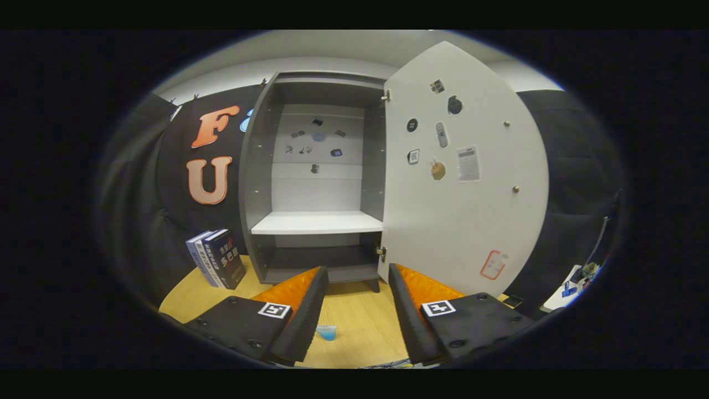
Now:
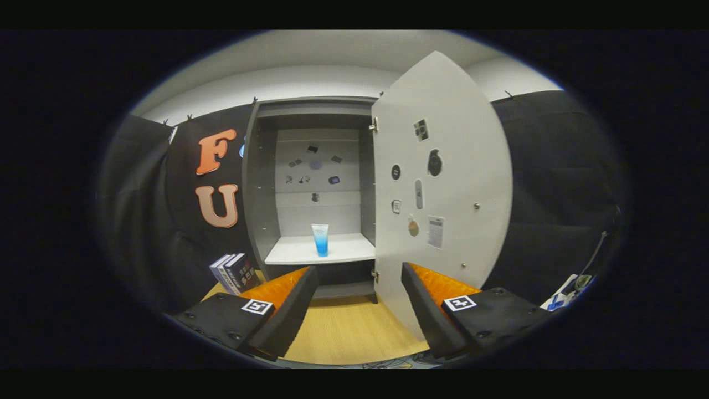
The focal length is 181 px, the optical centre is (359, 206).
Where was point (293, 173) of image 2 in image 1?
[294, 144]
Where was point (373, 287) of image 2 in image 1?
[376, 270]
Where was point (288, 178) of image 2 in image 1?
[288, 148]
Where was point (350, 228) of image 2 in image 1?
[349, 203]
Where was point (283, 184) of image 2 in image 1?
[282, 154]
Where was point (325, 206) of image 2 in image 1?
[325, 179]
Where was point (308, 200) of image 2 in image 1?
[307, 172]
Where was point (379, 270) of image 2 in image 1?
[386, 245]
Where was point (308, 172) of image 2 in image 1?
[310, 143]
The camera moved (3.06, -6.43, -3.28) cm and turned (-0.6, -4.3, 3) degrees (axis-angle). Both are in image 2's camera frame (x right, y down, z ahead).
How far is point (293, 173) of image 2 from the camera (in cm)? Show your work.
Same point in image 1: (294, 144)
Lens distortion: too large to triangulate
Depth by eye ≈ 39.1 cm
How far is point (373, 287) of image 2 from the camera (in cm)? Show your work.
Same point in image 1: (376, 270)
Lens distortion: too large to triangulate
Depth by eye ≈ 36.1 cm
